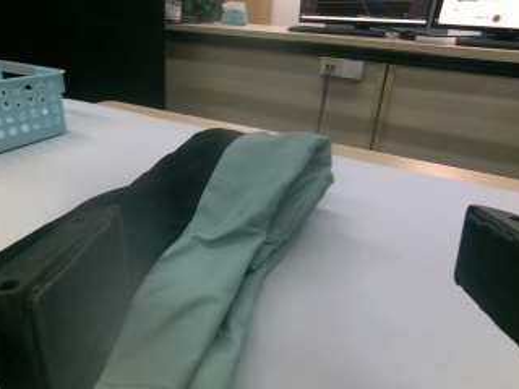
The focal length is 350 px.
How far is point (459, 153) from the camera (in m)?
1.425
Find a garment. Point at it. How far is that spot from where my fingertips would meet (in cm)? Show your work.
Where the fingertips would meet: pixel (286, 214), depth: about 11.2 cm
Garment: pixel (240, 219), depth: about 23.3 cm
Forward = object depth - fingertip depth = 23.3 - 11.2 = 12.1 cm
Right of the fingertips: about -2.1 cm
Down from the fingertips: about 1.0 cm
Distance = sqrt(forward^2 + right^2 + down^2) = sqrt(12.1^2 + (-2.1)^2 + 1.0^2) = 12.3 cm
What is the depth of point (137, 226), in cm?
23.3
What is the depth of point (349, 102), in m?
1.481
